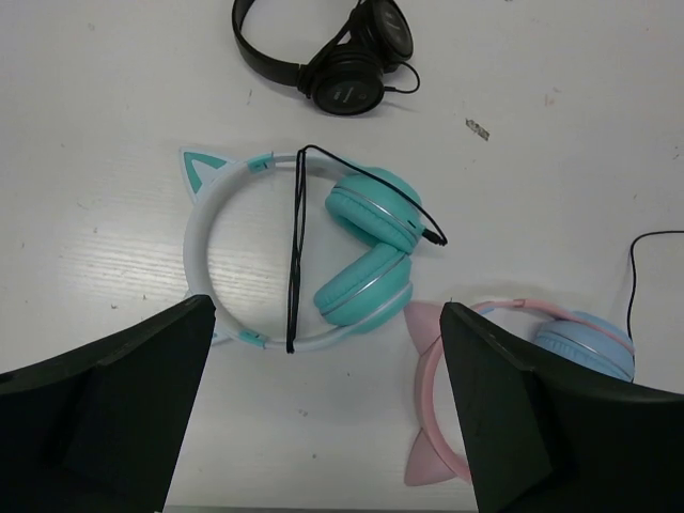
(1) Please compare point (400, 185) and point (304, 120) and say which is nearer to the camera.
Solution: Point (400, 185)
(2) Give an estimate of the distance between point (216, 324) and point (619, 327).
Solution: About 420 millimeters
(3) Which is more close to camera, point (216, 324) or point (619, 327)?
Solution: Point (216, 324)
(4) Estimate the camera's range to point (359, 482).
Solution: About 384 millimeters
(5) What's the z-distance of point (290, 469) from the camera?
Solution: About 373 millimeters
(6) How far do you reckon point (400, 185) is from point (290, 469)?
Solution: About 267 millimeters
